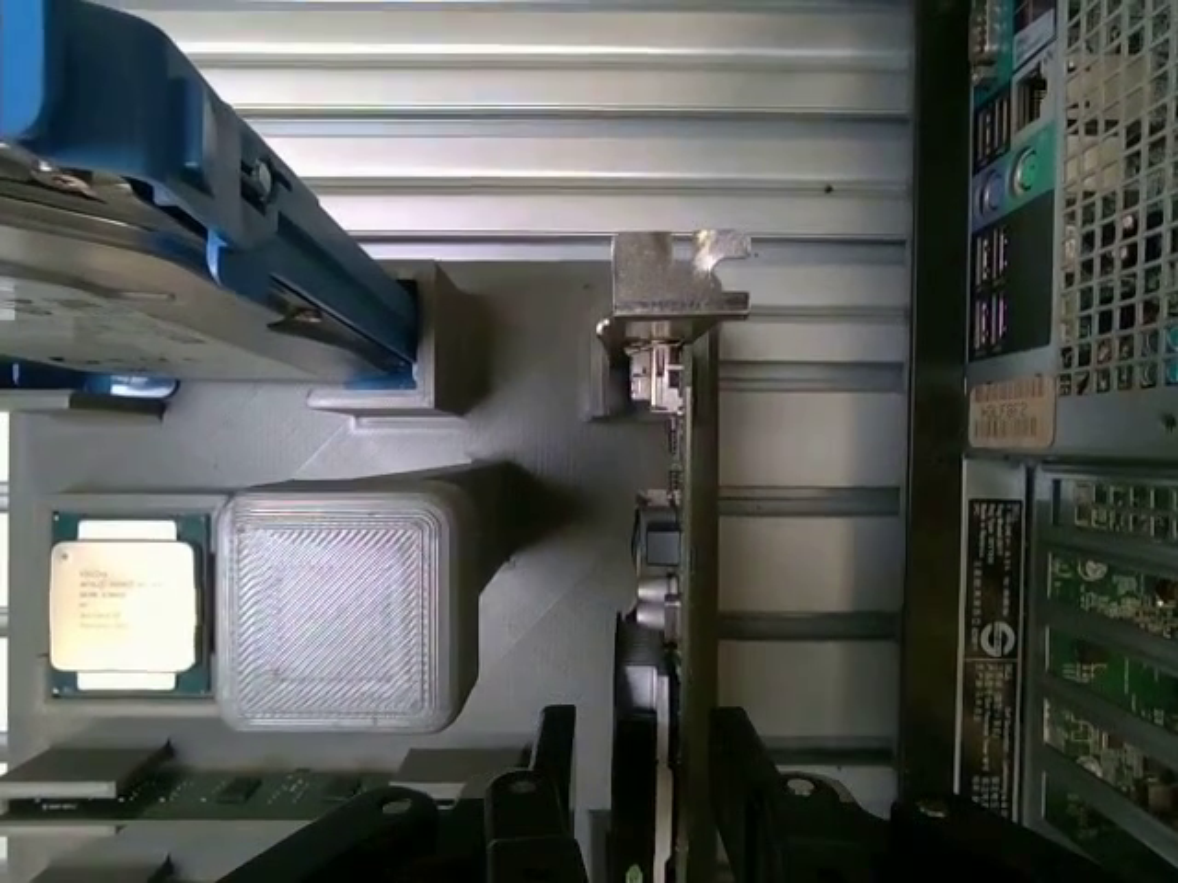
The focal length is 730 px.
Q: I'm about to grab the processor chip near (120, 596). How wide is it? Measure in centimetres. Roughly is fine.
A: 4 centimetres.
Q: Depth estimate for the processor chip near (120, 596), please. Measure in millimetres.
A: 203 millimetres.
